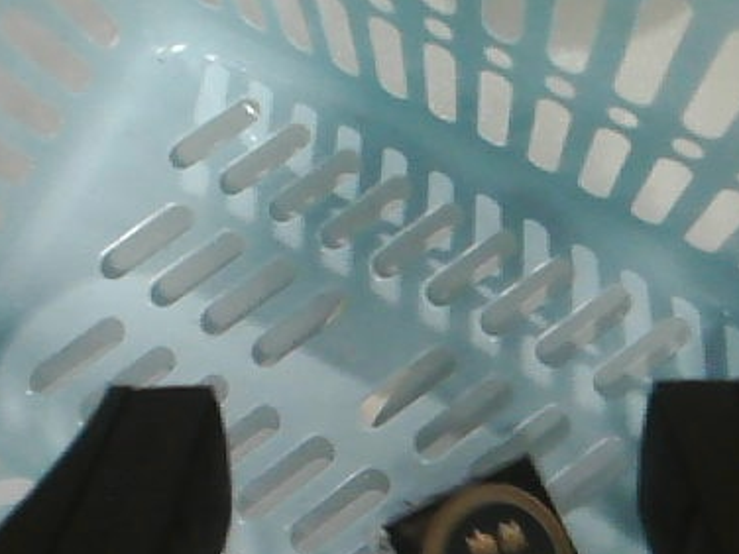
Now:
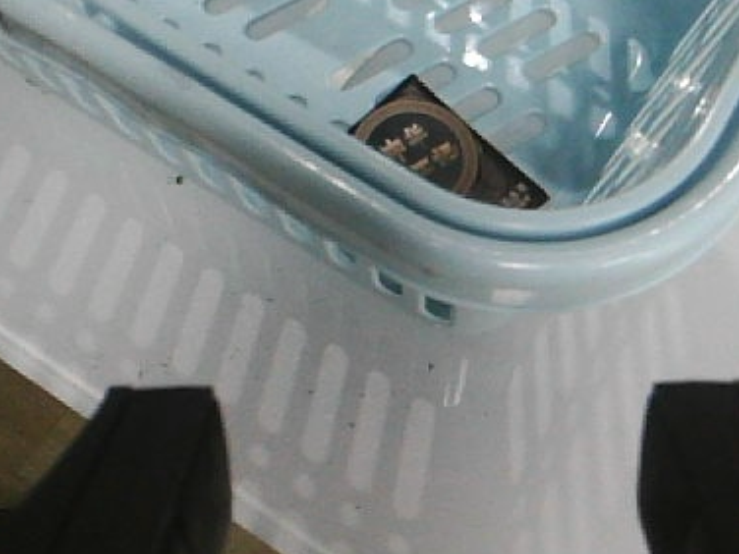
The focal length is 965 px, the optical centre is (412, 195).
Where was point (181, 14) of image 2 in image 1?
[176, 339]
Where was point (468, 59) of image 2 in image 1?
[525, 371]
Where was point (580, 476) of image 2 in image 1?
out of view
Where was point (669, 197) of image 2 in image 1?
out of view
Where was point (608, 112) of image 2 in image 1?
hidden
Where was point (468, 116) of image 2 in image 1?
[531, 455]
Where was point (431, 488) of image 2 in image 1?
out of view
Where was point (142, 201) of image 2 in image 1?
out of view
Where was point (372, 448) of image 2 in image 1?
out of view
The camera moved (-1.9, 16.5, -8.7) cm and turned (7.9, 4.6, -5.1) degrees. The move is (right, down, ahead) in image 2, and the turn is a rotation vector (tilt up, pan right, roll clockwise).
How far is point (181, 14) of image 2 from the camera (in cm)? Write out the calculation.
Match in image 1: (176, 339)
Lens distortion: small
Without the rotation = (176, 339) rotated by (-7.9, -4.6, 5.1) degrees = (65, 457)
Shift in y = 457 - 14 = 443 px
Pixels from centre = 457 - 195 = 262 px
Depth = (focal length * move down - pixels from centre * move ahead) / shift = (965 * 16.5 - 262 * (-8.7)) / 443 = (15922.5 - (-2279.4)) / 443 = 18201.9 / 443 = 41.1 cm
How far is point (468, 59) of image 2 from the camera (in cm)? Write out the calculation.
Match in image 1: (525, 371)
Lens distortion: small
Without the rotation = (525, 371) rotated by (-7.9, -4.6, 5.1) degrees = (427, 518)
Shift in y = 518 - 59 = 459 px
Pixels from centre = 518 - 195 = 323 px
Depth = (focal length * move down - pixels from centre * move ahead) / shift = (965 * 16.5 - 323 * (-8.7)) / 459 = (15922.5 - (-2810.1)) / 459 = 18732.6 / 459 = 40.8 cm
